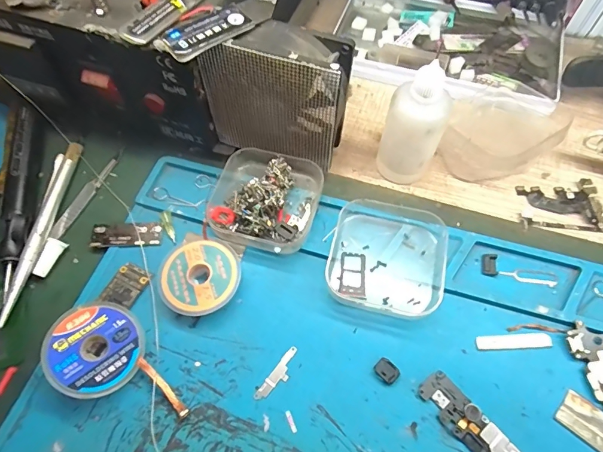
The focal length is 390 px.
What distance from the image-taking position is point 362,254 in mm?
227

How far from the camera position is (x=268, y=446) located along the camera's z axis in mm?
189

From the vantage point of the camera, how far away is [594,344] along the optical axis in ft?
0.664

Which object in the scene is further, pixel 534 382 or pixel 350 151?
pixel 350 151

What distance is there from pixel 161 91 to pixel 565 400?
0.273m

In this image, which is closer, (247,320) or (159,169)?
(247,320)

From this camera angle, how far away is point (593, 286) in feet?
0.716

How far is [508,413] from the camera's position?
19.3cm

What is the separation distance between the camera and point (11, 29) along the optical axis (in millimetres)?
224

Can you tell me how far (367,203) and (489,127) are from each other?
12.2 centimetres

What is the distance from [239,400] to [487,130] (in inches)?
9.55

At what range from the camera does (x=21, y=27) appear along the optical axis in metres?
0.219

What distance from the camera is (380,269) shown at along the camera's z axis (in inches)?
8.81

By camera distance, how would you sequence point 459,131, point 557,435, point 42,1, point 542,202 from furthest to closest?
point 459,131 → point 542,202 → point 42,1 → point 557,435

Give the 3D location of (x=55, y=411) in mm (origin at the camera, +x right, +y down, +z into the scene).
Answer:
(-125, 94, 197)

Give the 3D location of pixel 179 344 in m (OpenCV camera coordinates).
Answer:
(-0.067, 0.065, 0.213)

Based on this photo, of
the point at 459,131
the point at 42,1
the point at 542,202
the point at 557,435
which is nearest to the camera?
the point at 557,435

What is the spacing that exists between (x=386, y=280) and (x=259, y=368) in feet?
0.279

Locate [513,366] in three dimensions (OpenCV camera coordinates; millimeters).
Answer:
(111, 74, 203)

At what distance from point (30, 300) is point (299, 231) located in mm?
163

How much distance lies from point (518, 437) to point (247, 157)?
0.216 meters

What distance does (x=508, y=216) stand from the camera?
248 millimetres

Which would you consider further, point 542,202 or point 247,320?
point 542,202
